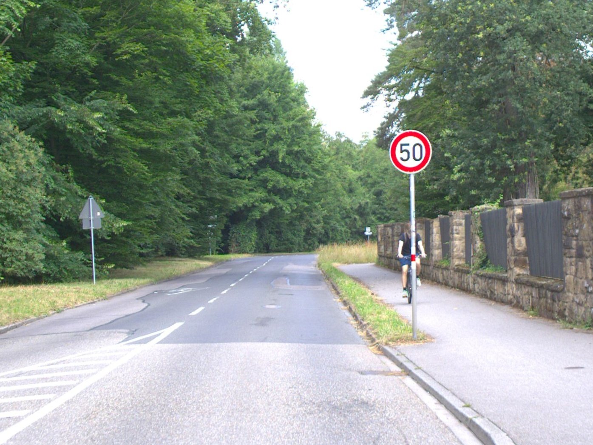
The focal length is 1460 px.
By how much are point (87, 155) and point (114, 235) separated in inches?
136

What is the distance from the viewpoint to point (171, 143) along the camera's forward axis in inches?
2131

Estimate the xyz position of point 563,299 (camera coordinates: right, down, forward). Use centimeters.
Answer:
(431, 123, 2359)

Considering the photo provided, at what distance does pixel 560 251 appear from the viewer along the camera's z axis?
25.4 metres

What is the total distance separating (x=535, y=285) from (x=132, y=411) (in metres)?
15.6

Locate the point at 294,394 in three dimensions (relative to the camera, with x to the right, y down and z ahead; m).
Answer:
(-0.02, 1.57, 13.37)

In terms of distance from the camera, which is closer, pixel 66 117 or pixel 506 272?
pixel 506 272

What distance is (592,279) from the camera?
21.4 meters

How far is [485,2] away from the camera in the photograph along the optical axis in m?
46.1

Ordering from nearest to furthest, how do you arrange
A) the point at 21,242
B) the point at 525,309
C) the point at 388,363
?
the point at 388,363 → the point at 525,309 → the point at 21,242

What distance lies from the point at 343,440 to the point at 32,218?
3313cm

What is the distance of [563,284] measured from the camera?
917 inches

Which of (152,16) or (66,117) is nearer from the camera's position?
(66,117)

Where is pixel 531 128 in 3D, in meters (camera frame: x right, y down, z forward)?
(7.56, -3.00, 47.01)

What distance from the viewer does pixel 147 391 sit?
13.7 meters

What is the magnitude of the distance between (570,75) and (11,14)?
16.9m

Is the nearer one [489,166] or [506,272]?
[506,272]

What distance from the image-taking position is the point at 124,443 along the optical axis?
10067mm

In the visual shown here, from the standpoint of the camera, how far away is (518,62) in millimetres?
43220

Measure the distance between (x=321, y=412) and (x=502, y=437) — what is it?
7.27 feet

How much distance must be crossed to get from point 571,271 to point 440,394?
1134 centimetres

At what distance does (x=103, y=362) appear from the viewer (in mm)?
17232

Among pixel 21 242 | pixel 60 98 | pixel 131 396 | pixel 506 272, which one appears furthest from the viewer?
pixel 60 98
